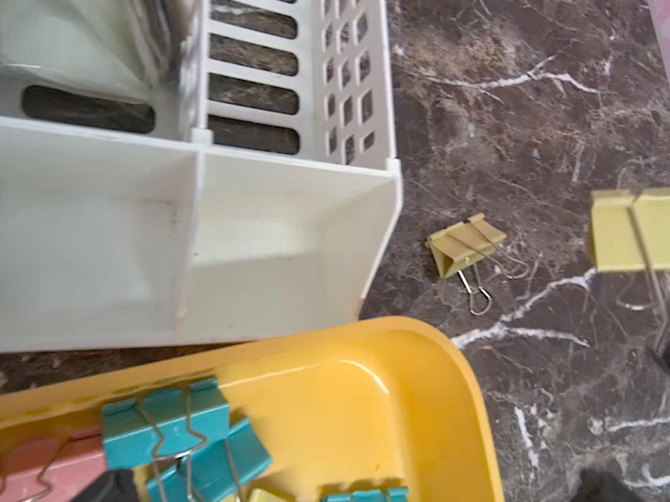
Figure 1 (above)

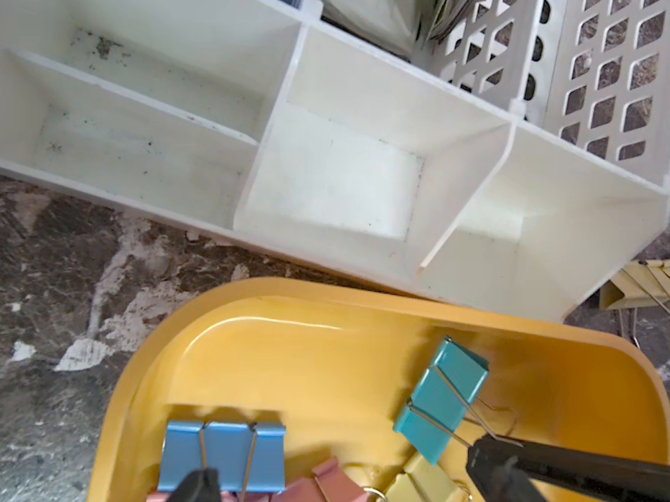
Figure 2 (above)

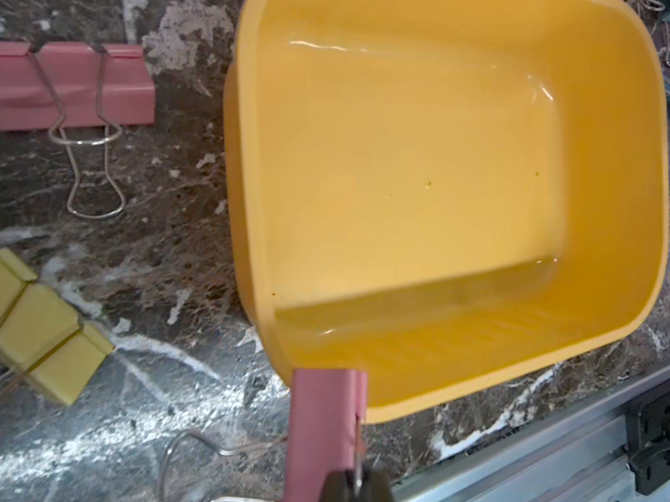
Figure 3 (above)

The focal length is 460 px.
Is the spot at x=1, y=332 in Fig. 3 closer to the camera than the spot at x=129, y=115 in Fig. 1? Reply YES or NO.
YES
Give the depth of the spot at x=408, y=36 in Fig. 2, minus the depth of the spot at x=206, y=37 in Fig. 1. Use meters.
0.062 m
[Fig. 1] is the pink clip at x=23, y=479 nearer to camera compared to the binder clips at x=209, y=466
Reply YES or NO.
YES
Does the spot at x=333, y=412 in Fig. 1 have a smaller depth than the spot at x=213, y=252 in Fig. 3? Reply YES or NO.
NO
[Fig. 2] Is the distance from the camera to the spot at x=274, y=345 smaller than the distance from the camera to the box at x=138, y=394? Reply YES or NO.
NO
